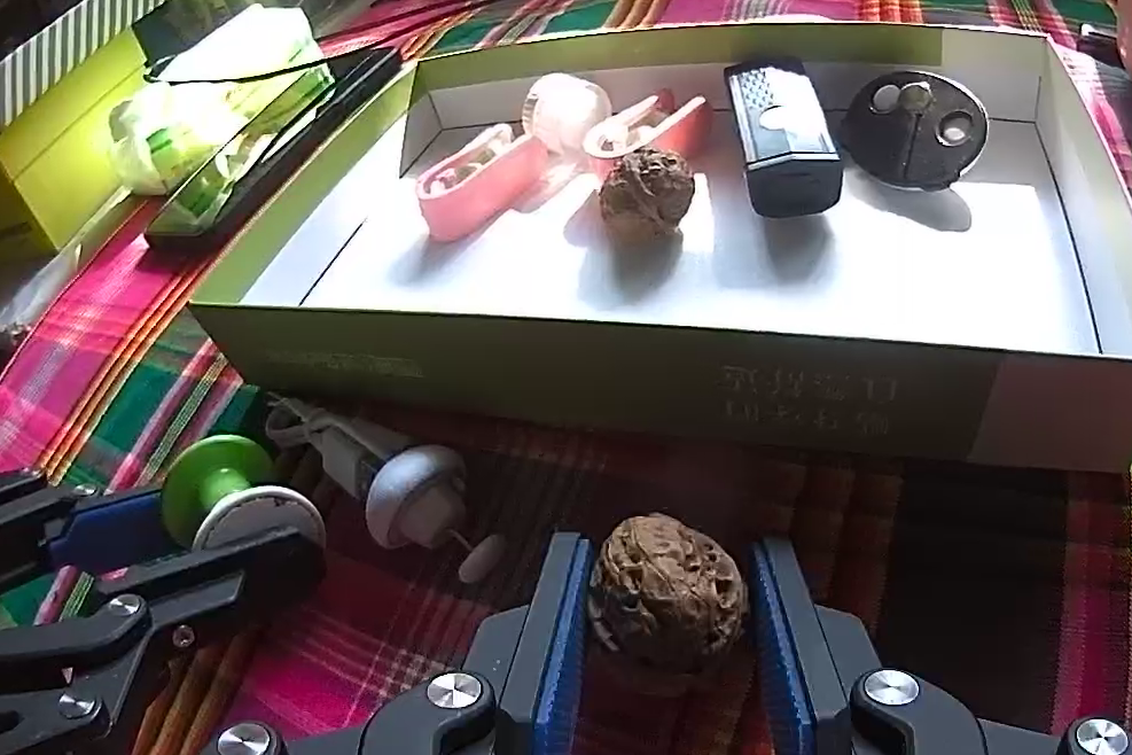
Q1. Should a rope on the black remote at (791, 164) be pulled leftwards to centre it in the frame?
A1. yes

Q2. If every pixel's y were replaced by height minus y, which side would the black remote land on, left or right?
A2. right

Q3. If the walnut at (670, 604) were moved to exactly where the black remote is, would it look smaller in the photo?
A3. yes

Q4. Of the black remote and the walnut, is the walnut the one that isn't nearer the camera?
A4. no

